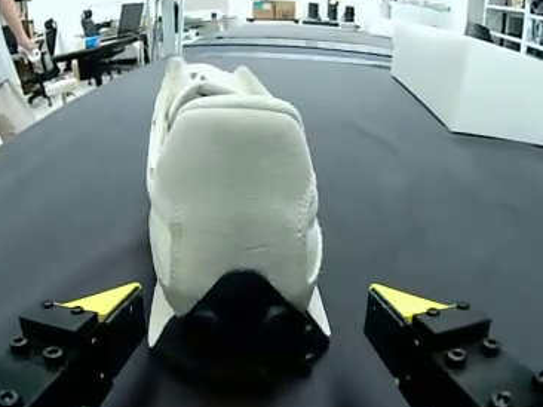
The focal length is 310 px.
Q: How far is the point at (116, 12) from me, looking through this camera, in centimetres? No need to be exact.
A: around 394 centimetres
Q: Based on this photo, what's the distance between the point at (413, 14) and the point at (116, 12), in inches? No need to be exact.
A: around 180 inches
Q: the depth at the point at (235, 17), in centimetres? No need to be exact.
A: around 380 centimetres
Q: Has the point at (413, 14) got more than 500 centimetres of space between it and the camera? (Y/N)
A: N
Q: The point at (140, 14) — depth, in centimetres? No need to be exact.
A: around 187 centimetres
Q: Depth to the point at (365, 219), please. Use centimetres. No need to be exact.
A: around 23 centimetres
